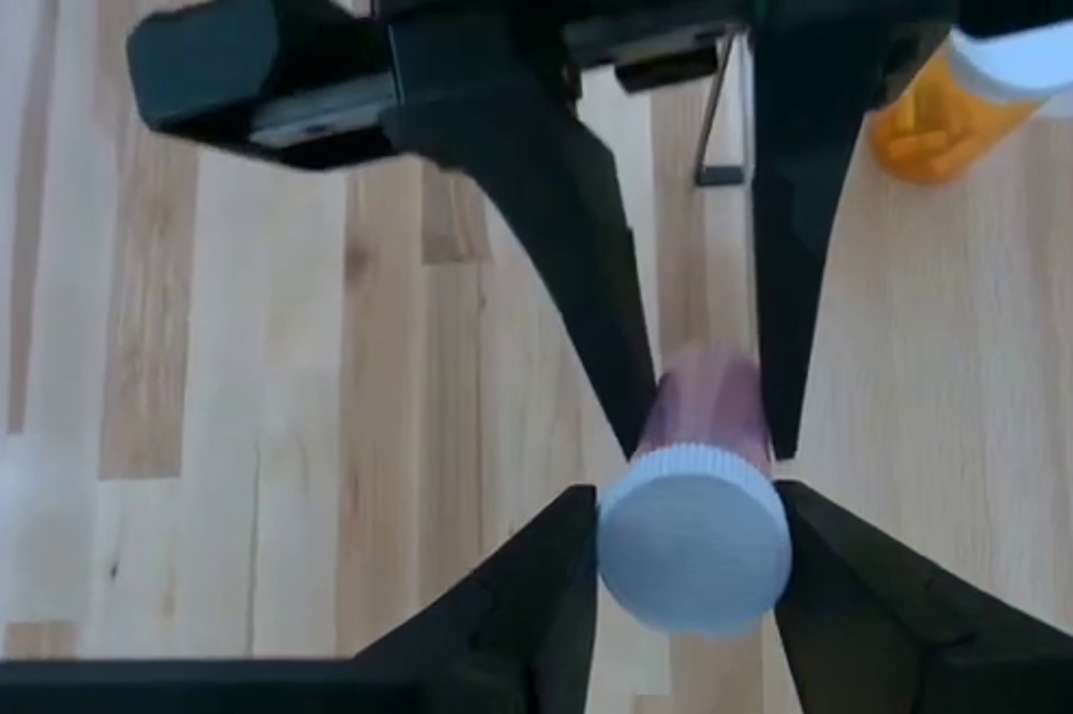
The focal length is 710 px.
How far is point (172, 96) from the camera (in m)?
0.116
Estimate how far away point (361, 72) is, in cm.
12.7
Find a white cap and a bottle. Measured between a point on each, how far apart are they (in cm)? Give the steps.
White cap: pixel (691, 513), depth ~ 9.0 cm
Bottle: pixel (985, 83), depth ~ 17.7 cm
Offset in the image plane ~ 12.6 cm
Depth offset = 17.7 - 9.0 = 8.7 cm
Distance = sqrt(offset in the image plane**2 + depth offset**2) = sqrt(12.6**2 + 8.7**2) = 15.3 cm
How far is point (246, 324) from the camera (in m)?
0.388
